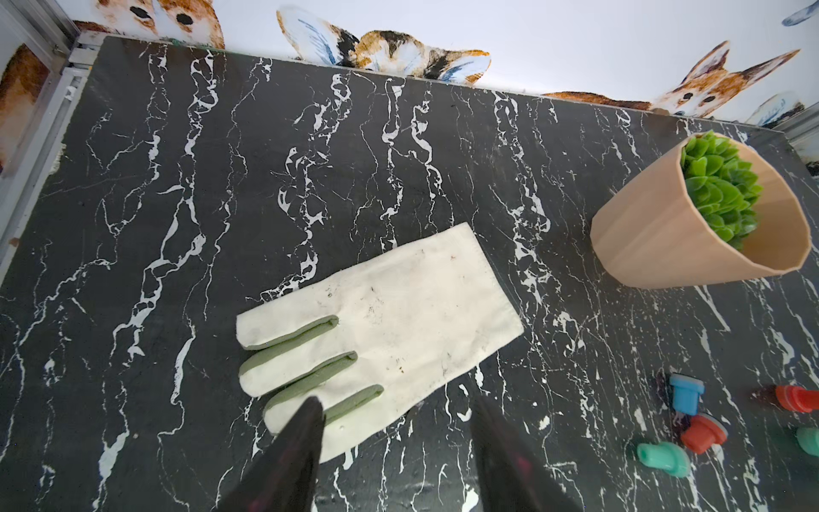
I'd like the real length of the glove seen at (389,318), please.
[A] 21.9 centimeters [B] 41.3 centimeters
A
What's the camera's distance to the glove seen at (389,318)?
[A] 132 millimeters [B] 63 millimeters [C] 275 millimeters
C
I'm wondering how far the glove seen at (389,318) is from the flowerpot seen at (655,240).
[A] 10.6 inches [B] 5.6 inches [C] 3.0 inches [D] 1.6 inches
A
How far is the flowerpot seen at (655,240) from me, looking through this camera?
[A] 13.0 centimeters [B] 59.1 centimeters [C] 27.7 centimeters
C
